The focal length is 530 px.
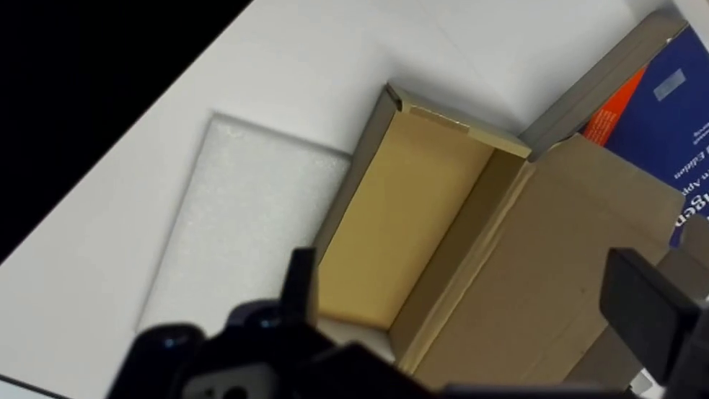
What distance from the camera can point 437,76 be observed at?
429mm

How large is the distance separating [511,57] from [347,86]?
13.7cm

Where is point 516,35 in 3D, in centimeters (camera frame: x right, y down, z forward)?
(12.9, -13.1, 42.4)

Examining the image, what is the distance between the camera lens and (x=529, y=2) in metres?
0.413

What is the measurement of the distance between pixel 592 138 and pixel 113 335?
17.92 inches

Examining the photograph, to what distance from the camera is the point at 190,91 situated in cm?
40.0

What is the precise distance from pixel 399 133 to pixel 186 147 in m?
0.173

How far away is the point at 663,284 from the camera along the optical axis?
131 mm

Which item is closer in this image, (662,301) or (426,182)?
(662,301)

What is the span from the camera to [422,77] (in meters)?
0.428

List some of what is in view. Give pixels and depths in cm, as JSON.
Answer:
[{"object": "blue book", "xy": [708, 134], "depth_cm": 45.3}, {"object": "flat white foam sheet", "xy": [247, 213], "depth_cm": 44.9}]

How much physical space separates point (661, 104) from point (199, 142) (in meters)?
0.372

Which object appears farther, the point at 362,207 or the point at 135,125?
the point at 362,207

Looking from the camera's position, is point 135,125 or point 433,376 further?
point 433,376

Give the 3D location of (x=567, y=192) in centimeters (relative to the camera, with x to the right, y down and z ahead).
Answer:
(16.8, -0.6, 41.6)

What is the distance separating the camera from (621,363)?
1.298 feet

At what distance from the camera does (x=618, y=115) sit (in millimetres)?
426

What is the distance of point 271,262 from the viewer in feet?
1.561
